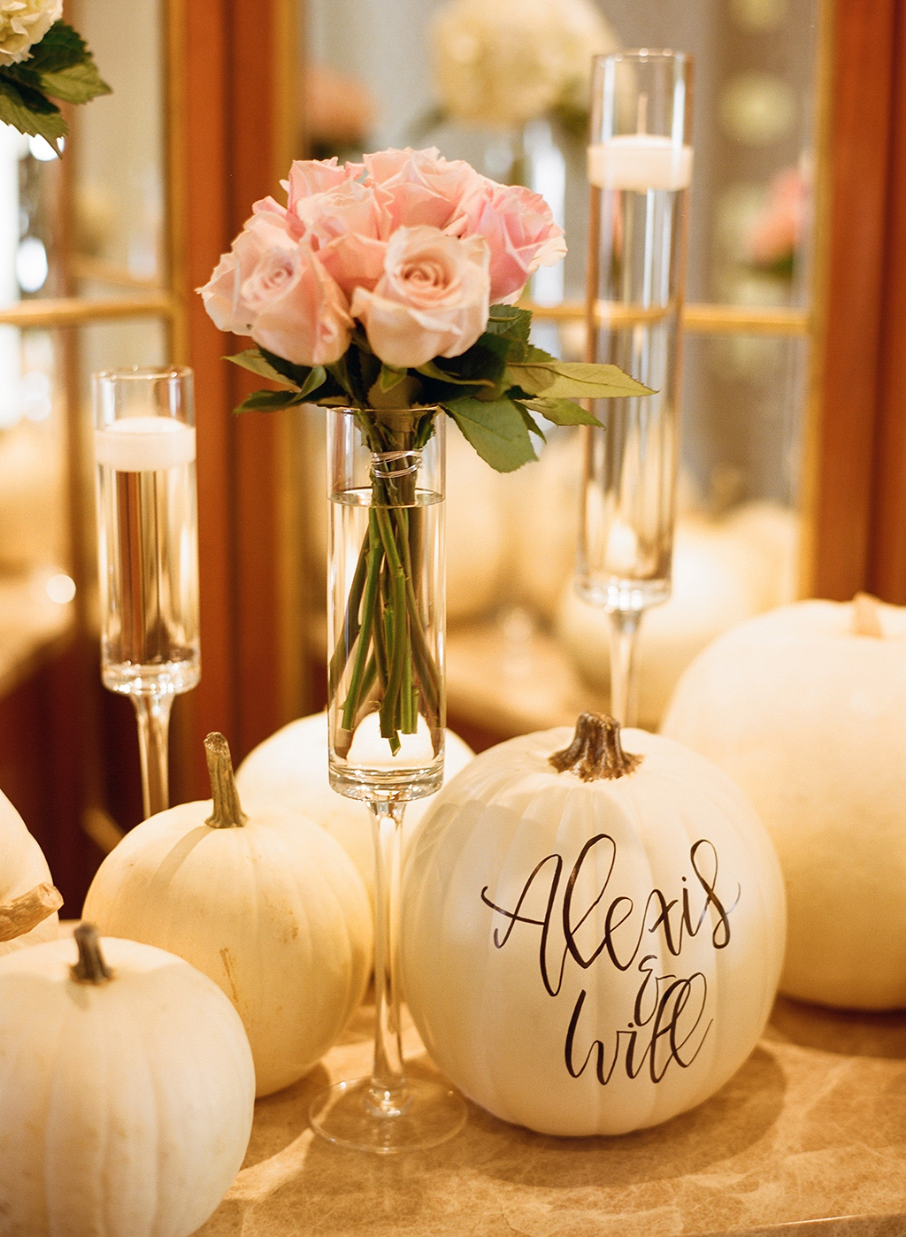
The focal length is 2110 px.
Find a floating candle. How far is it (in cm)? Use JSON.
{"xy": [640, 164], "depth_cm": 146.2}
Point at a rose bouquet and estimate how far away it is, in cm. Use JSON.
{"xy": [399, 361], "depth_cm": 114.9}
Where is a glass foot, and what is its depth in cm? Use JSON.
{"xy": [387, 1118], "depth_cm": 131.7}
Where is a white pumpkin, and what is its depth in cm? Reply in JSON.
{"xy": [589, 929], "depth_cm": 124.3}
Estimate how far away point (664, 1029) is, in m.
1.256
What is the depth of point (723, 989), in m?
1.280
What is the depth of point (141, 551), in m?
1.367
